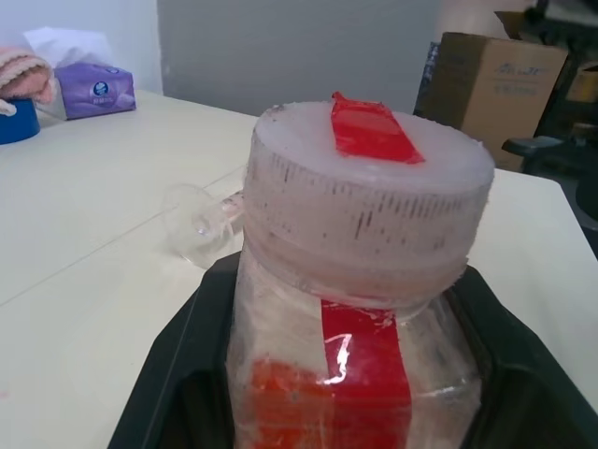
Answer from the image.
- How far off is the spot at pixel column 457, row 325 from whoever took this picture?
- 2.6 inches.
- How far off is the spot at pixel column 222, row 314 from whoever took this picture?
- 2.6 inches.
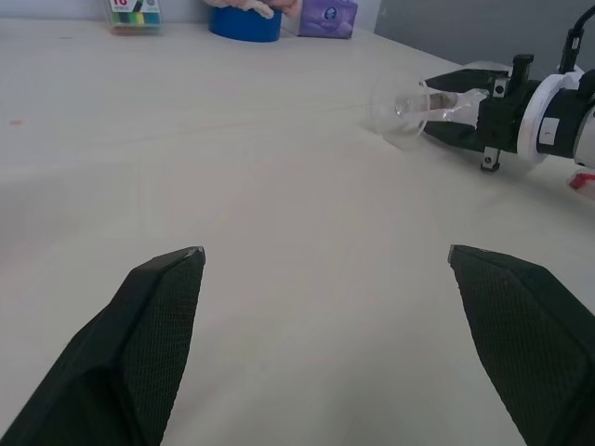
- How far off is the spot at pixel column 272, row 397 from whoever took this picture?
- 5.3 inches.
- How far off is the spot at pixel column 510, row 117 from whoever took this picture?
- 11.0 inches.
